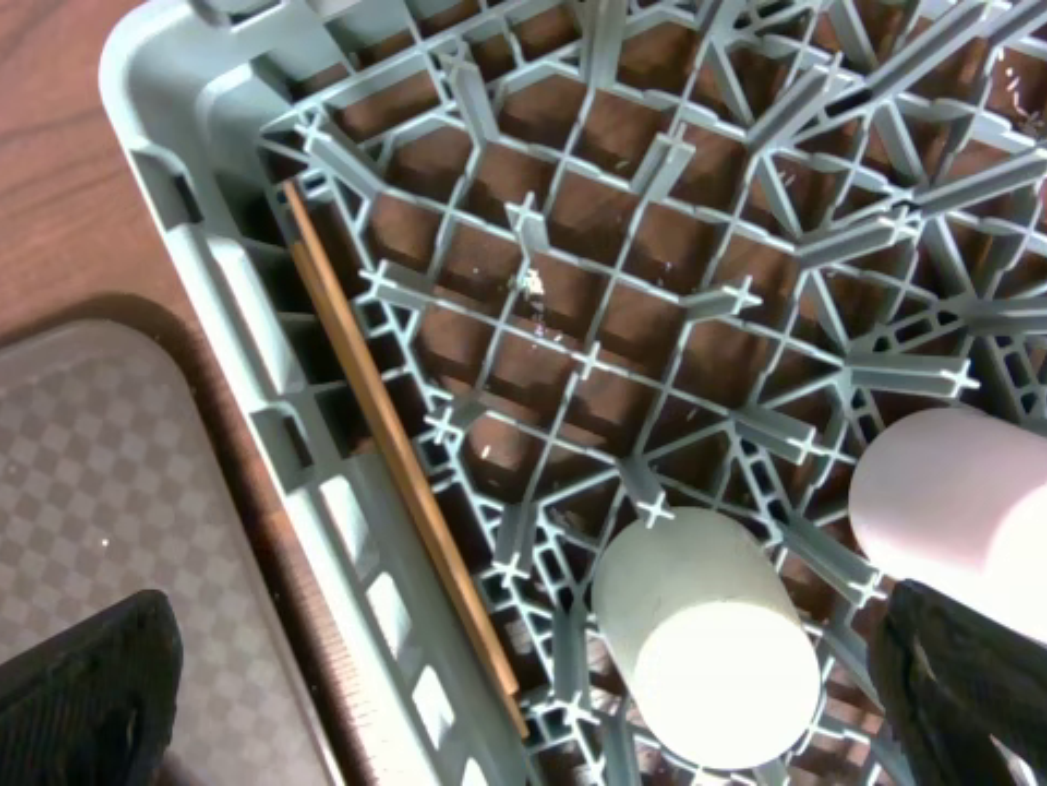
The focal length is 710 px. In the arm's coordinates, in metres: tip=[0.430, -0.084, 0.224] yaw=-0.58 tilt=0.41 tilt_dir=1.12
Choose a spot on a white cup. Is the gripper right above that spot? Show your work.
White cup: at (692, 608)
Going straight down, the gripper lands at: (545, 458)
Error right in the image ≈ 0.048 m
Error up in the image ≈ -0.035 m
Image right, in the arm's axes = (cos(yaw), sin(yaw)) = (cos(-0.58), sin(-0.58)) = (0.836, -0.548)
Image up, in the arm's axes = (-sin(yaw), cos(yaw)) = (0.548, 0.836)
Move = error right × image right + error up × image up = 0.048 × (0.836, -0.548) + (-0.035) × (0.548, 0.836) = (0.021, -0.056) m
Target = tip + move = (0.430, -0.084) + (0.021, -0.056) = (0.451, -0.140) m
Length of the move = √(0.021² + (-0.056)²) = 0.060 m
Lined up (within 0.02 m)? 0.060 ≥ 0.02, so no
